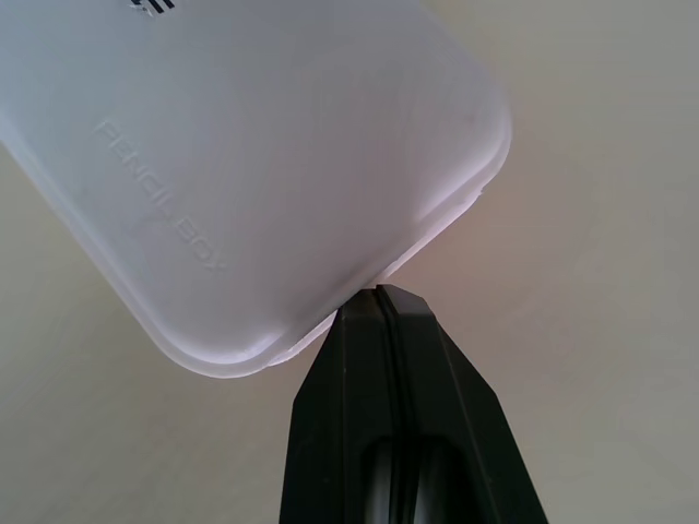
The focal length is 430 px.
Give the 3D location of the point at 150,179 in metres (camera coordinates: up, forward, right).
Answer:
(0.019, 0.098, -0.044)

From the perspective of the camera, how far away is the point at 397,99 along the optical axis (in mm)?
96

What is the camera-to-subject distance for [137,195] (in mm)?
98

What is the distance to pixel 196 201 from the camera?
0.311 ft

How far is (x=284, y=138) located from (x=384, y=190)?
0.99 inches

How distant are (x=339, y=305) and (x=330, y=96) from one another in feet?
0.153

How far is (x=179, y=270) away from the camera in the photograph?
0.095 m

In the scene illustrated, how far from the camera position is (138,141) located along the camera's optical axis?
0.326 ft

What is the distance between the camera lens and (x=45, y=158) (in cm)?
10.5

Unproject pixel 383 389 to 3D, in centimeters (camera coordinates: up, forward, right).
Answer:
(-1.9, 6.2, 0.6)

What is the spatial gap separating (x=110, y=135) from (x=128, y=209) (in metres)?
0.019

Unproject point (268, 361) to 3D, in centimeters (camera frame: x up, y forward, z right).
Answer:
(-2.2, 9.5, -1.7)

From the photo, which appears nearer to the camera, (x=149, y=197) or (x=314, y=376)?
(x=314, y=376)

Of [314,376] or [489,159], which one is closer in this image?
[314,376]

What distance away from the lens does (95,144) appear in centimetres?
10.2

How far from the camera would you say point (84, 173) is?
102 mm

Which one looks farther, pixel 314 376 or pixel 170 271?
pixel 170 271

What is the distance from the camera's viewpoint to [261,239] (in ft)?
0.301

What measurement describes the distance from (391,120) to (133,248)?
0.065 meters

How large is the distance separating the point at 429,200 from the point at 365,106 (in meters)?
0.025
